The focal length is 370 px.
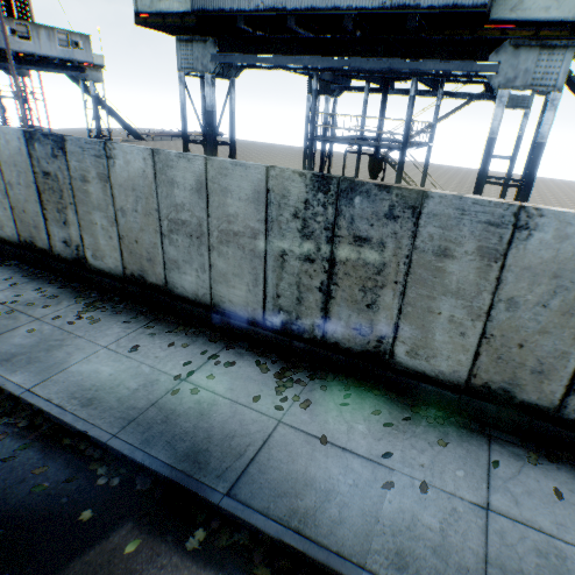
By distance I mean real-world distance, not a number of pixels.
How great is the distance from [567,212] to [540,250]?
0.54 m

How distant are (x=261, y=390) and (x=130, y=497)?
2292 millimetres

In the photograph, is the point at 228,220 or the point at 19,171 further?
the point at 19,171

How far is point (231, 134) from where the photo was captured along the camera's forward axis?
1311 centimetres

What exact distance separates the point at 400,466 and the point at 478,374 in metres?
1.82

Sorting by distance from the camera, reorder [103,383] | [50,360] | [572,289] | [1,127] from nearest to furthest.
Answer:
[572,289]
[103,383]
[50,360]
[1,127]

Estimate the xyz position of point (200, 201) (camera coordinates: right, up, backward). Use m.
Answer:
(-1.54, 1.55, -6.85)

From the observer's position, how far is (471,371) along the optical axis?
18.1 ft

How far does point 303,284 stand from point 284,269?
0.42m

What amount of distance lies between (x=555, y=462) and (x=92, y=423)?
21.8 feet

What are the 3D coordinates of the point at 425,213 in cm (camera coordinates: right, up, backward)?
(192, 102, -502)

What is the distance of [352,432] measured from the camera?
5.53 metres

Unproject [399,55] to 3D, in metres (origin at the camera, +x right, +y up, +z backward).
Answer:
(3.12, 6.41, -9.98)

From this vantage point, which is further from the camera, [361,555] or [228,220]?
[228,220]

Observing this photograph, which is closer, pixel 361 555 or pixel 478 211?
pixel 361 555

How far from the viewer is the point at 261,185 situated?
612 cm

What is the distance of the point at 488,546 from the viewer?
4087 millimetres

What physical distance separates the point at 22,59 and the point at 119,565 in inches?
1391

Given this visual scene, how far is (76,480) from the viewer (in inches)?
197

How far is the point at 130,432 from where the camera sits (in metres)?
5.45

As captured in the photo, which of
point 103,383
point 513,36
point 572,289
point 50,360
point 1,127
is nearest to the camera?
point 572,289

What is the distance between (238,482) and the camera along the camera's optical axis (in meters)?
4.77

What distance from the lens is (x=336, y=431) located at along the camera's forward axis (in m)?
5.54
